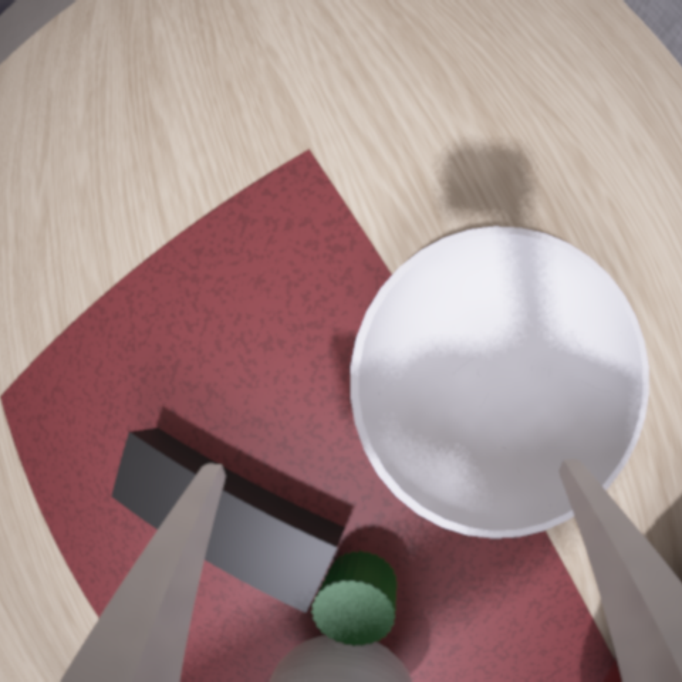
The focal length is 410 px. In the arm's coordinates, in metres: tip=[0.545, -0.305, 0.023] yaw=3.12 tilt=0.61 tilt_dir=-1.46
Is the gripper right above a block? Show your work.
Block: pixel (243, 523)
Spot straight below the gripper: (401, 436)
Error right in the image ≈ -0.065 m
Error up in the image ≈ -0.037 m
Image right, in the arm's axes = (cos(yaw), sin(yaw)) = (cos(3.12), sin(3.12)) = (-1.000, 0.022)
Image up, in the arm's axes = (-sin(yaw), cos(yaw)) = (-0.022, -1.000)
Move = error right × image right + error up × image up = -0.065 × (-1.000, 0.022) + (-0.037) × (-0.022, -1.000) = (0.066, 0.036) m
New position = tip + move = (0.545, -0.305) + (0.066, 0.036) = (0.611, -0.269) m
Length of the move = √(0.066² + 0.036²) = 0.075 m
Lined up (within 0.02 m)? 0.075 ≥ 0.02, so no
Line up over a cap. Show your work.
Cap: pixel (357, 600)
Spot straight below the gripper: (401, 436)
Error right in the image ≈ -0.017 m
Error up in the image ≈ -0.065 m
Image right, in the arm's axes = (cos(yaw), sin(yaw)) = (cos(3.12), sin(3.12)) = (-1.000, 0.022)
Image up, in the arm's axes = (-sin(yaw), cos(yaw)) = (-0.022, -1.000)
Move = error right × image right + error up × image up = -0.017 × (-1.000, 0.022) + (-0.065) × (-0.022, -1.000) = (0.018, 0.065) m
New position = tip + move = (0.545, -0.305) + (0.018, 0.065) = (0.563, -0.240) m
Length of the move = √(0.018² + 0.065²) = 0.067 m
Already lined up (within 0.02 m)? 0.067 ≥ 0.02, so no
